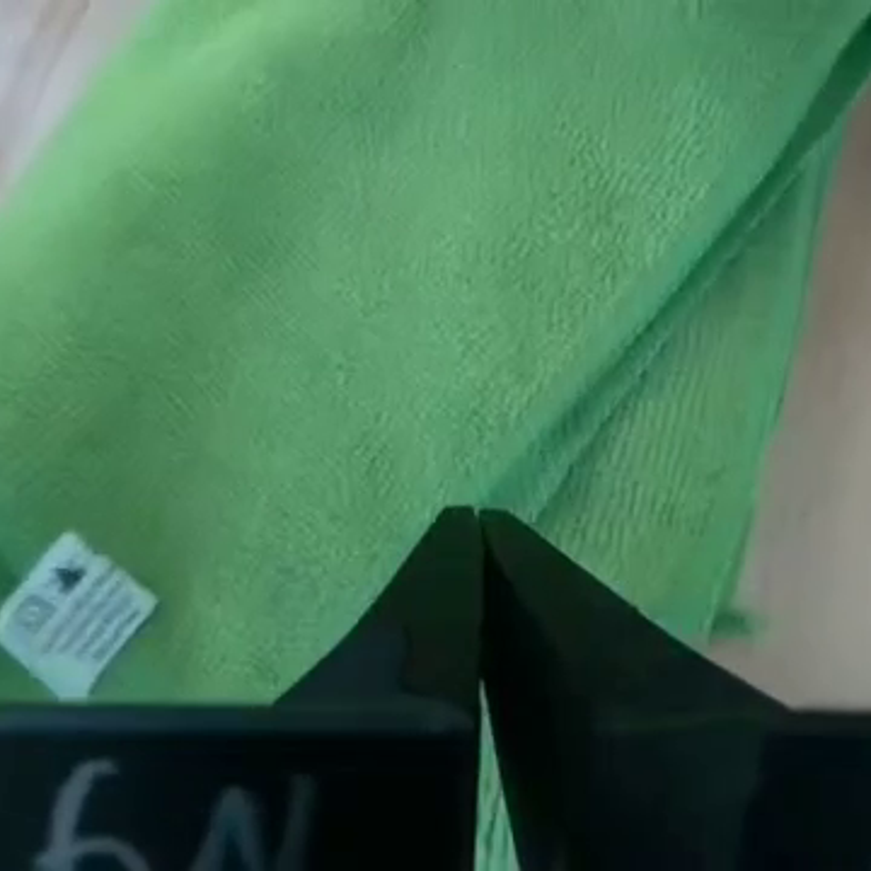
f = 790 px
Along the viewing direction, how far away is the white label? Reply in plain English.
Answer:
I'd say 13.7 centimetres.
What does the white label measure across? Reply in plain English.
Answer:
I'd put it at 2.1 centimetres.
